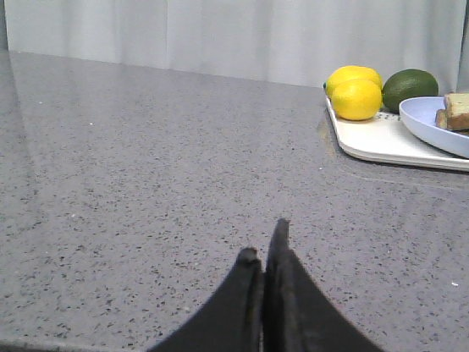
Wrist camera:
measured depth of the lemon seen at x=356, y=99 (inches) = 21.3
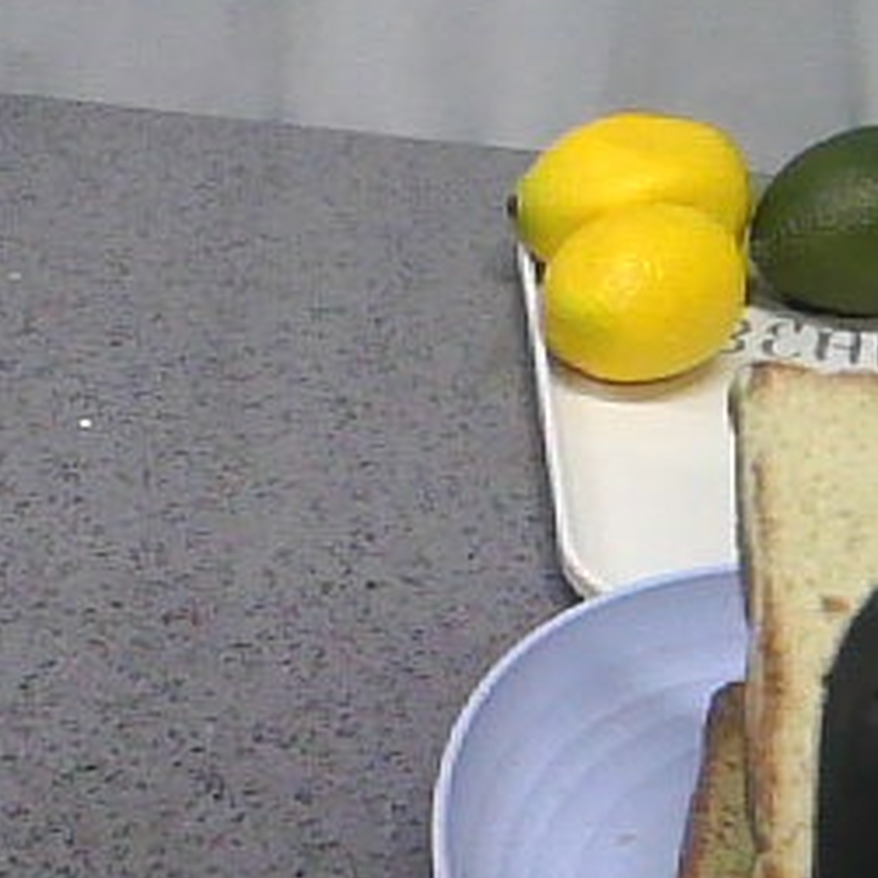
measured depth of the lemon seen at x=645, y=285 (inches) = 21.2
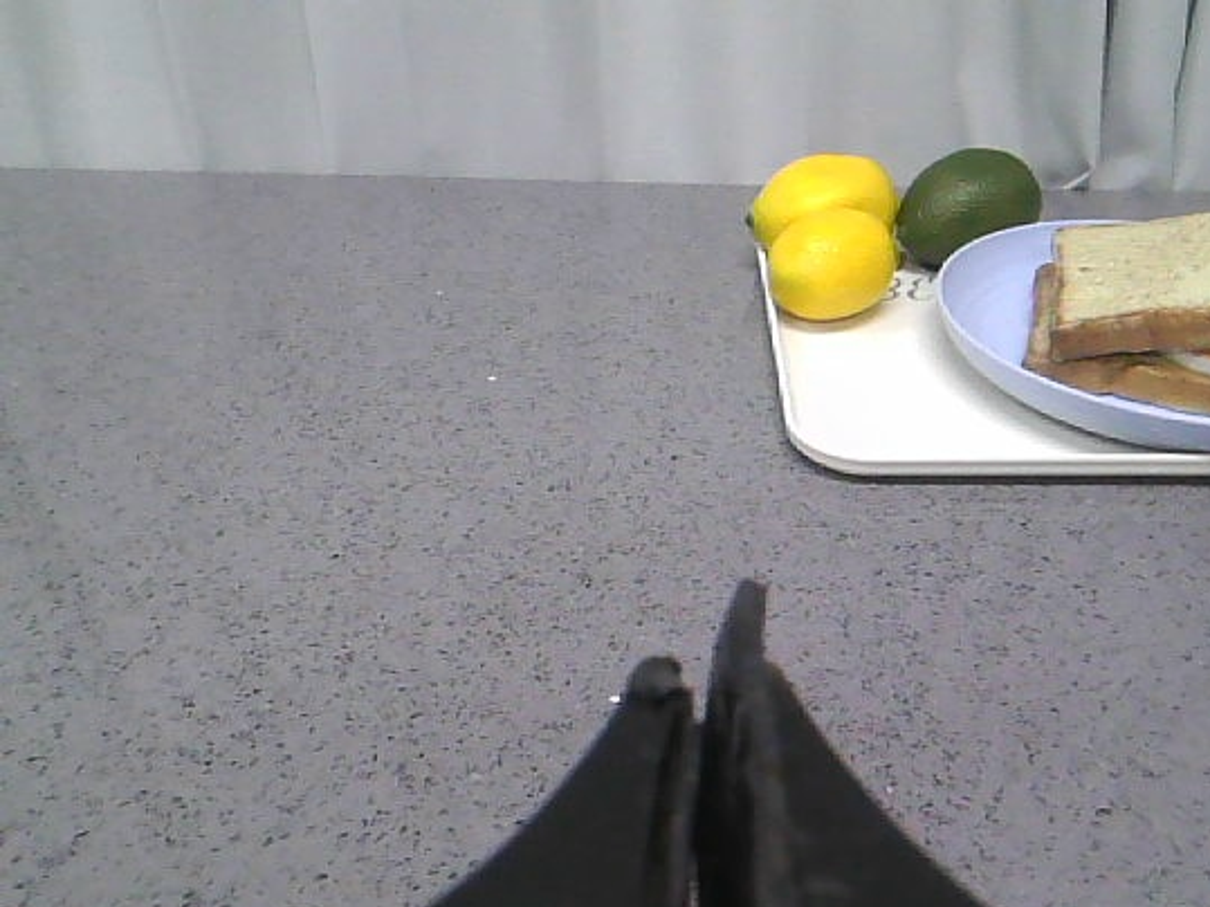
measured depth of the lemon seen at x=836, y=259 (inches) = 22.0
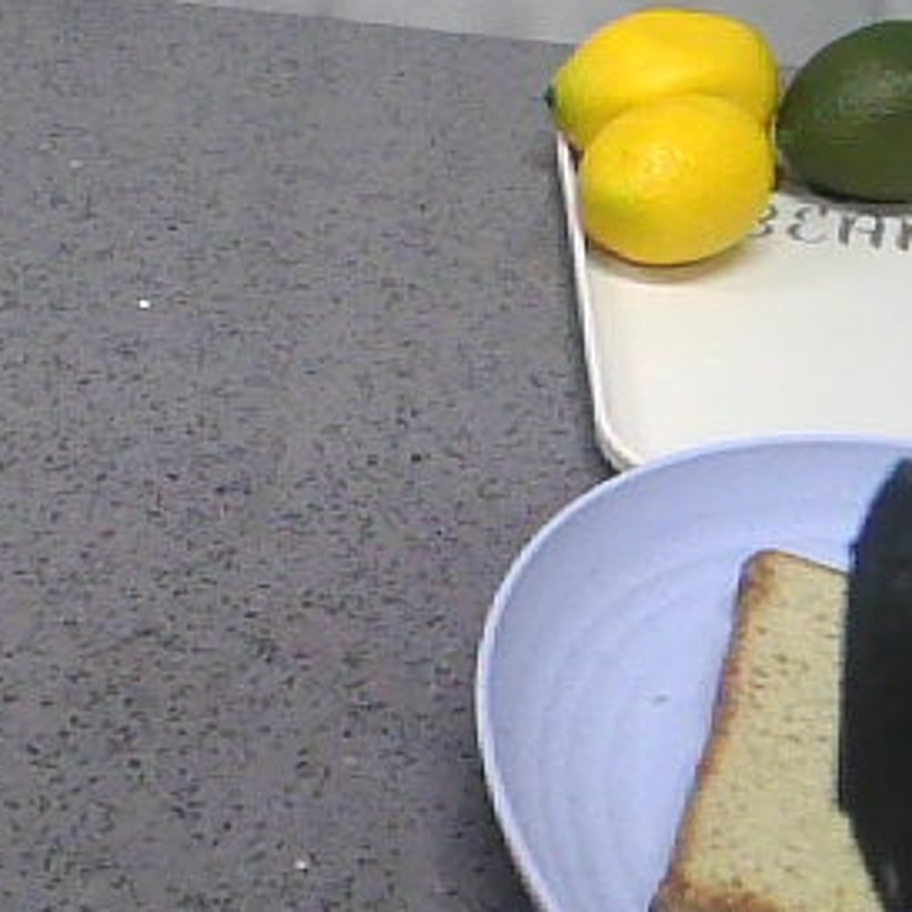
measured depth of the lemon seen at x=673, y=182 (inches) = 21.2
